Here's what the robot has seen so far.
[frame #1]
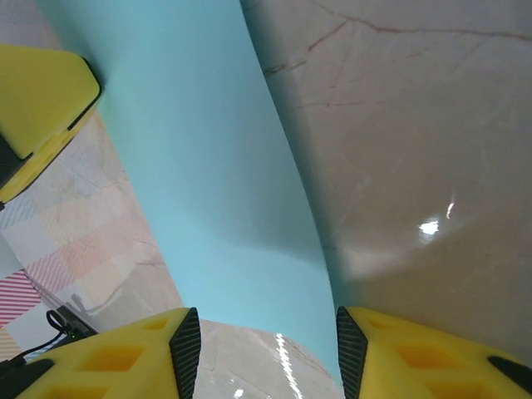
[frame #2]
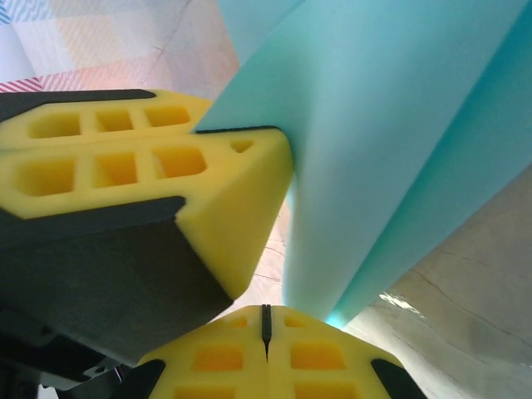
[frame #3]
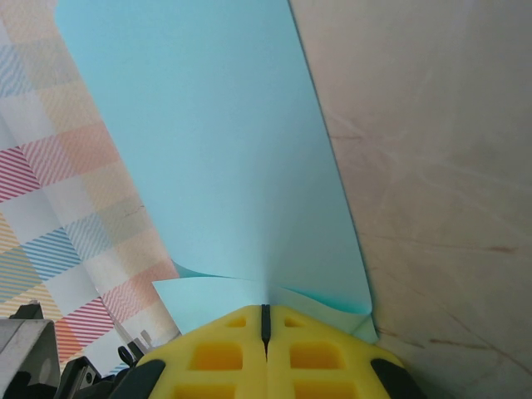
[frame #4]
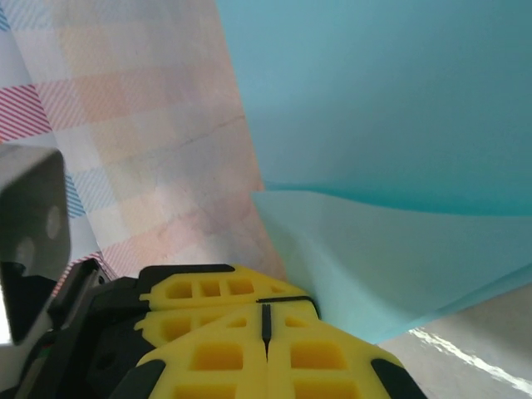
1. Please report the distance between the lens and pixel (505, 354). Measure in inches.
3.0 inches
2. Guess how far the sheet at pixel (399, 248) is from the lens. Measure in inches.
3.5 inches
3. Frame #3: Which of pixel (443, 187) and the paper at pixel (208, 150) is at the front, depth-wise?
pixel (443, 187)
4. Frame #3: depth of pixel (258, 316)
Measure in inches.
3.2 inches
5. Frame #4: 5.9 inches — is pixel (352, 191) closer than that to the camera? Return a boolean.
true
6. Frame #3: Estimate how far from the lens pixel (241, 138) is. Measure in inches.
2.8 inches
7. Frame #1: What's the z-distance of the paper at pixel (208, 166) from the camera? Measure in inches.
4.2 inches
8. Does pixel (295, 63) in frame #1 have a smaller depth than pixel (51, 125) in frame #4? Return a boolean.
true
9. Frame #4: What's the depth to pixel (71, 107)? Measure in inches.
14.7 inches
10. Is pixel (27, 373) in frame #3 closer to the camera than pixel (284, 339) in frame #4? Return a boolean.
false
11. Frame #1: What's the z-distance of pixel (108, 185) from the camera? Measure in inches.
6.6 inches
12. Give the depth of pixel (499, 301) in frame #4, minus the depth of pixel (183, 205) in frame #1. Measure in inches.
-2.1 inches
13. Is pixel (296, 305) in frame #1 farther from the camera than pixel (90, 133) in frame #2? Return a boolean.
true
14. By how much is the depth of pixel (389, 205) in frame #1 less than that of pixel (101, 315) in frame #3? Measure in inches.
25.3 inches
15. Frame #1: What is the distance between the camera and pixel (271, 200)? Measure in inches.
3.7 inches
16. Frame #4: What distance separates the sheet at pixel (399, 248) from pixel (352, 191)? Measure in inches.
0.8 inches
